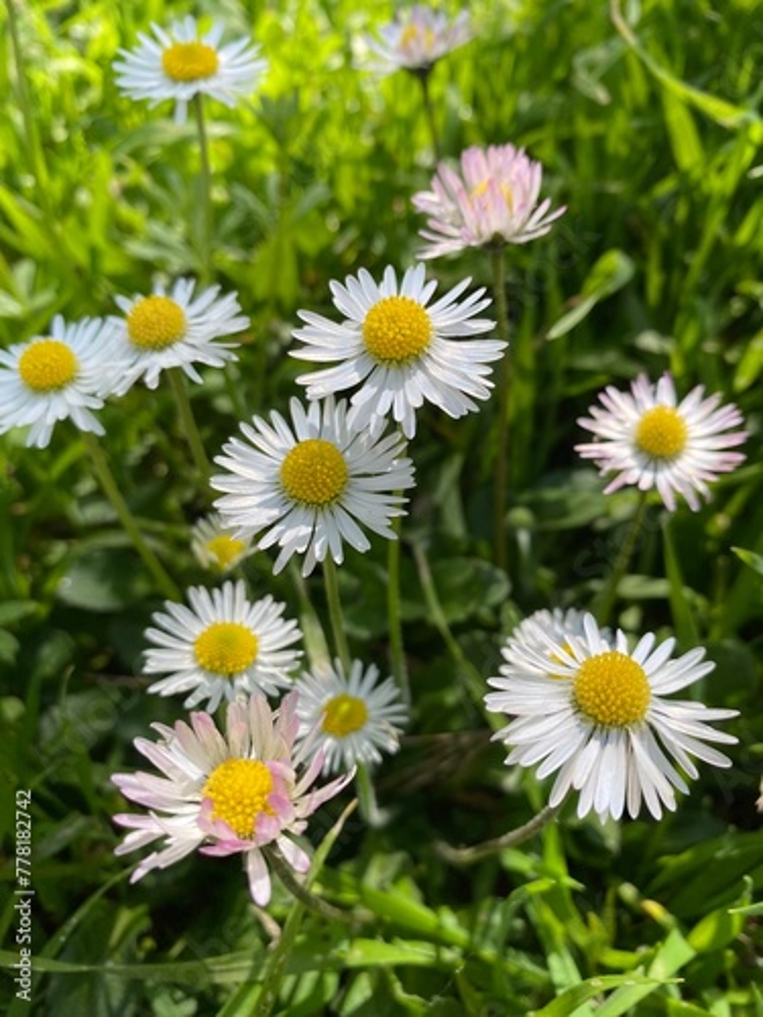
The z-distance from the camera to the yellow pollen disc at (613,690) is 0.16 metres.
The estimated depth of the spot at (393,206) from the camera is 0.26 metres.
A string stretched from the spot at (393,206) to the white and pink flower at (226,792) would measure 0.13 metres.
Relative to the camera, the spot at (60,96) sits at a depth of 0.28 metres.
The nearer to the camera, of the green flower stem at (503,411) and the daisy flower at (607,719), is the daisy flower.
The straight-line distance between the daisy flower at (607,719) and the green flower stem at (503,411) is 0.06 metres.
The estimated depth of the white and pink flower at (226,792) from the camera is 0.16 metres.
